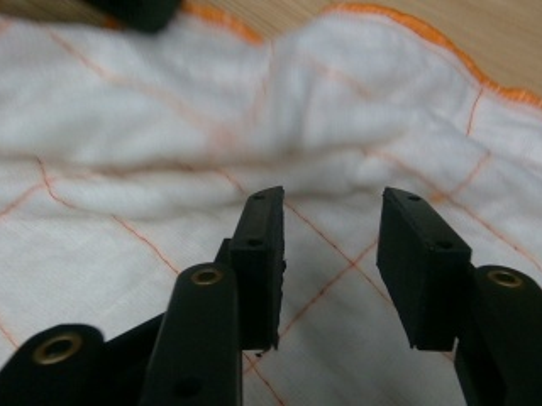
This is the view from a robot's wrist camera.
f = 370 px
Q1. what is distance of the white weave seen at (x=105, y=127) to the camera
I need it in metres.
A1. 0.14 metres

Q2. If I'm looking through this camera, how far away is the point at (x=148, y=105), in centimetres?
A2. 15 centimetres

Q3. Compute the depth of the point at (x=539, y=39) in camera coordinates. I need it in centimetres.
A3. 17 centimetres

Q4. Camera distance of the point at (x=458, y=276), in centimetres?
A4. 7 centimetres

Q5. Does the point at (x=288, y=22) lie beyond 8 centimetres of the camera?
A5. yes

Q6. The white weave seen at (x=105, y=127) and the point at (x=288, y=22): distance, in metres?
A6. 0.10 metres

